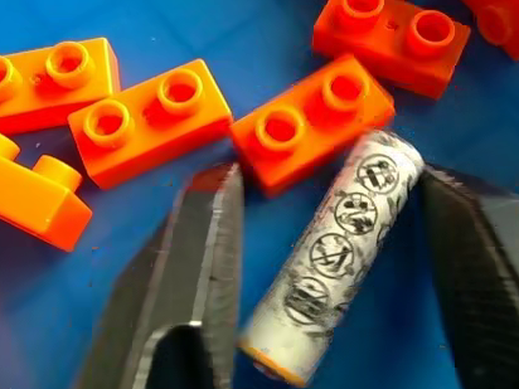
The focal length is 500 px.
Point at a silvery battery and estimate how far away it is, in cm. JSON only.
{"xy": [287, 331], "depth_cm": 8.1}
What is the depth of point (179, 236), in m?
0.078
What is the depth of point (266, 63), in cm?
11.9
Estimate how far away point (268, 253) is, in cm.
10.1
